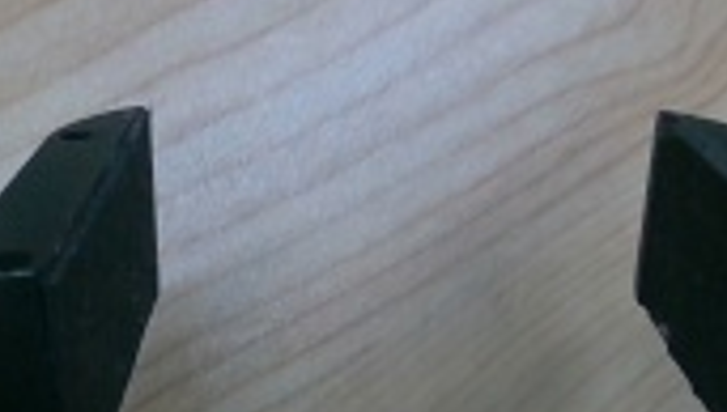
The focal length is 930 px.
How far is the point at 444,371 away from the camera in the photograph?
0.117 meters

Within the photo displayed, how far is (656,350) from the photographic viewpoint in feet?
0.399

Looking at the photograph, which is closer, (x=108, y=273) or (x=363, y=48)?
(x=108, y=273)

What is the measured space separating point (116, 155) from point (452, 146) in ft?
0.180

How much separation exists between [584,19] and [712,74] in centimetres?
2.0

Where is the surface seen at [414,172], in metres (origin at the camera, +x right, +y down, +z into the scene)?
(0.007, -0.005, 0.127)

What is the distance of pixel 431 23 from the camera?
136 mm

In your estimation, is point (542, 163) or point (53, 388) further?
point (542, 163)

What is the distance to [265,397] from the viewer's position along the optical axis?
0.371ft

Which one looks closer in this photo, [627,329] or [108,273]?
[108,273]

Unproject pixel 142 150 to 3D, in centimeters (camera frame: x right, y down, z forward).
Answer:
(-2.3, -0.6, 9.3)

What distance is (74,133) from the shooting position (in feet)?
0.301

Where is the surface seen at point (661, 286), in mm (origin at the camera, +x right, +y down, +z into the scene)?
(36, 10, 116)

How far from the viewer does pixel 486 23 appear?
138 millimetres

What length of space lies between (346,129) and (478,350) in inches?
1.36

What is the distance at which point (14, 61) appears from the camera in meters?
0.126

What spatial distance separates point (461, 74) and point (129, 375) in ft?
0.206

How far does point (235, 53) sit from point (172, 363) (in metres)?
0.045

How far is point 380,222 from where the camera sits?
0.123 metres

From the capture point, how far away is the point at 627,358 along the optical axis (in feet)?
0.396

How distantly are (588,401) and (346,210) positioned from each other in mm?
39
